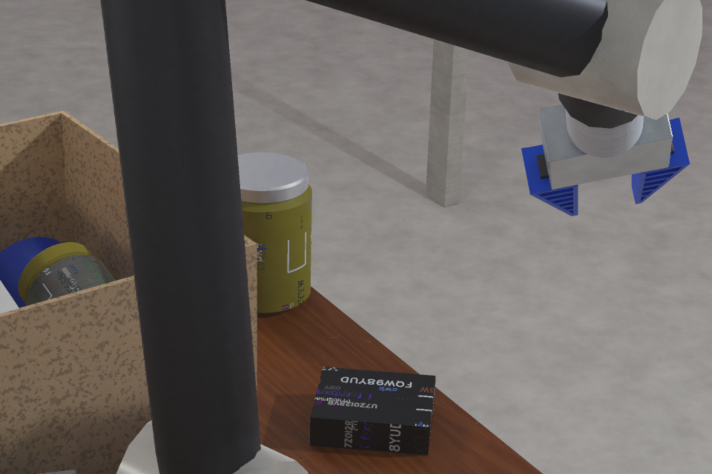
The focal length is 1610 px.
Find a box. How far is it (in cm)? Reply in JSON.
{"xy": [373, 410], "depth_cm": 121.0}
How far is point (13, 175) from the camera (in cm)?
134.2
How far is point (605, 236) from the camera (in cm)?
311.4
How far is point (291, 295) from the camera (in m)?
1.388
